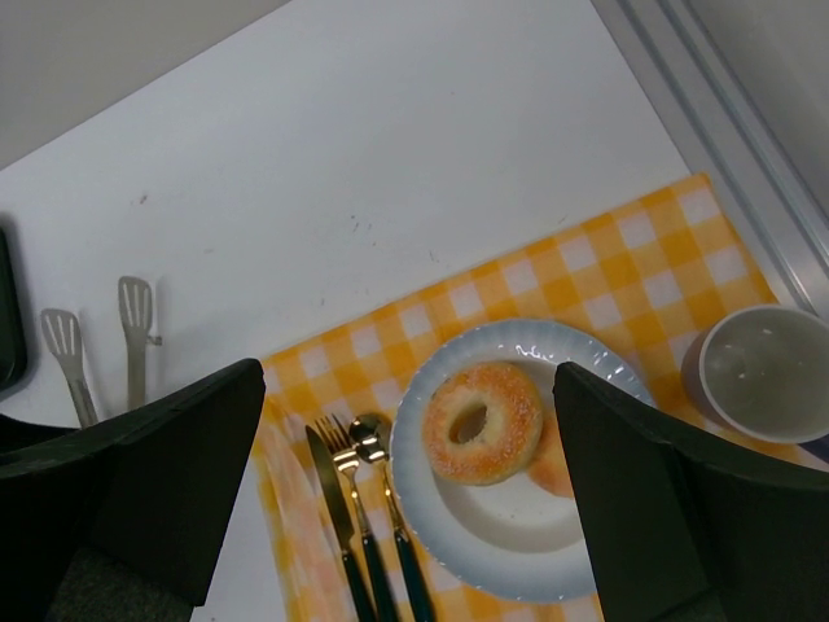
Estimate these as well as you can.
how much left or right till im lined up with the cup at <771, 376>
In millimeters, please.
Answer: 257 mm to the right
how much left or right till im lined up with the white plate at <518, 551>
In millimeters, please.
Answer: 76 mm to the right
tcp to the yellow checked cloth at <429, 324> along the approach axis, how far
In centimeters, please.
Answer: 19.3 cm
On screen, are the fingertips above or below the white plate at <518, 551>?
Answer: above
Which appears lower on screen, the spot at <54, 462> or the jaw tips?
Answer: the spot at <54, 462>
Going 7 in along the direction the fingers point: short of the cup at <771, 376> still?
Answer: nope
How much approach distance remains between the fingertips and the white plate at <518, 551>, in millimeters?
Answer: 24 mm
